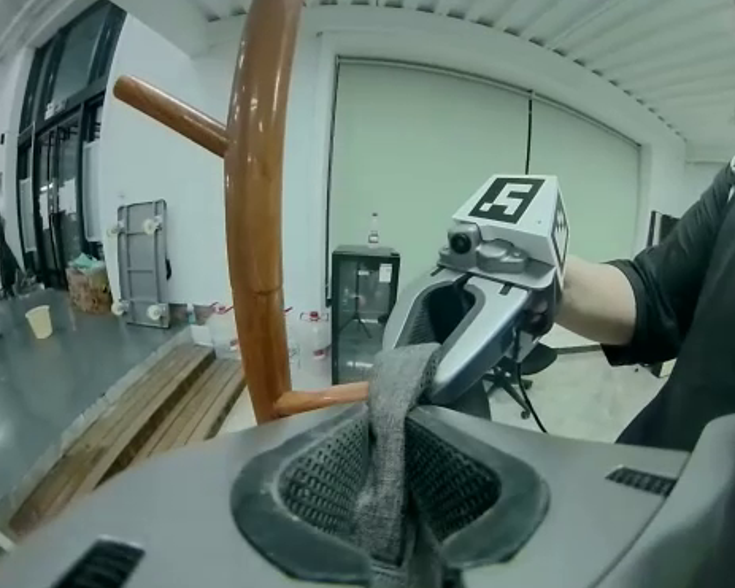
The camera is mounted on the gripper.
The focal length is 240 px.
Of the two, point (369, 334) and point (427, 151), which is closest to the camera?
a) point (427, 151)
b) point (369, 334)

b

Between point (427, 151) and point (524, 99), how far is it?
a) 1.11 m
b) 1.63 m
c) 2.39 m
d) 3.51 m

a

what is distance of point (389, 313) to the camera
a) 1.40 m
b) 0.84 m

a

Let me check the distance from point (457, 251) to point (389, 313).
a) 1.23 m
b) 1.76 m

a

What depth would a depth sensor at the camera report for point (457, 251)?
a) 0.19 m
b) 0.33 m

a

